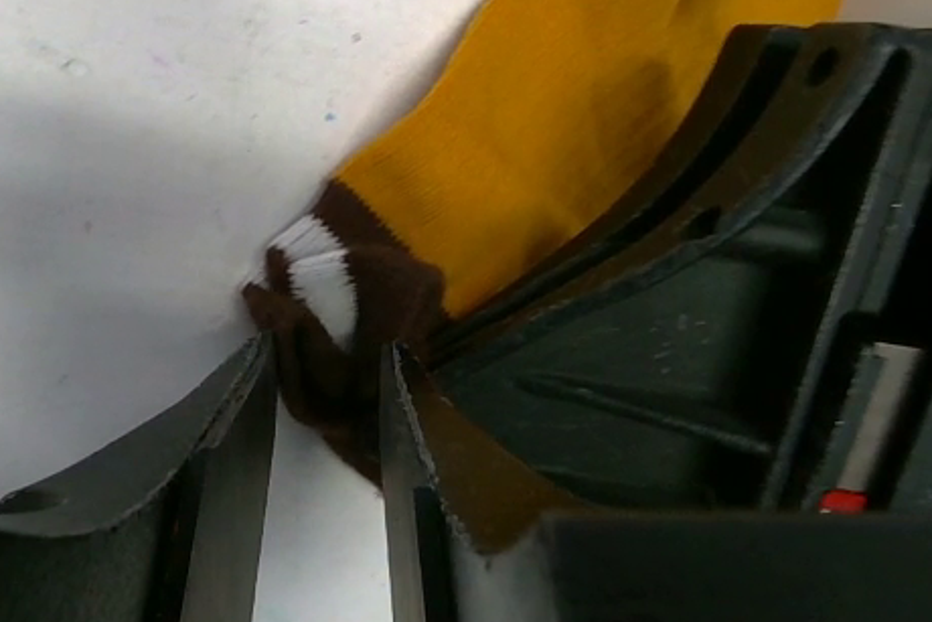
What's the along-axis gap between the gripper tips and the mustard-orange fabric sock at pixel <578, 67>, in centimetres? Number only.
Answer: 7.8
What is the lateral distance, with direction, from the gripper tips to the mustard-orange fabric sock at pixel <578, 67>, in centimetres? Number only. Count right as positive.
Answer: +5.8
